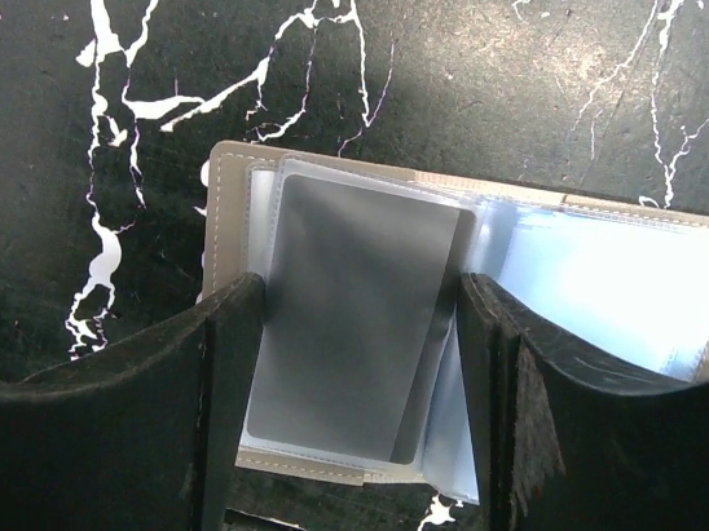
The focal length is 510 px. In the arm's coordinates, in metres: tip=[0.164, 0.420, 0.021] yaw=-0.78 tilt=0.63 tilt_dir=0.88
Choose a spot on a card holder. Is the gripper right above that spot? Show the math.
Card holder: pixel (576, 256)
Spot straight below the gripper: (361, 283)
Error right in the image: about 0.060 m
Error up in the image: about 0.010 m
Image right, in the arm's axes = (cos(yaw), sin(yaw)) = (cos(-0.78), sin(-0.78)) = (0.711, -0.703)
Image up, in the arm's axes = (-sin(yaw), cos(yaw)) = (0.703, 0.711)
Move = error right * image right + error up * image up = 0.060 * (0.711, -0.703) + 0.010 * (0.703, 0.711) = (0.050, -0.035) m
New position = tip + move = (0.164, 0.420) + (0.050, -0.035) = (0.214, 0.385) m
Distance to move = sqrt(0.050^2 + (-0.035)^2) = 0.061 m
Lined up (within 0.02 m)? 0.061 >= 0.02, so no
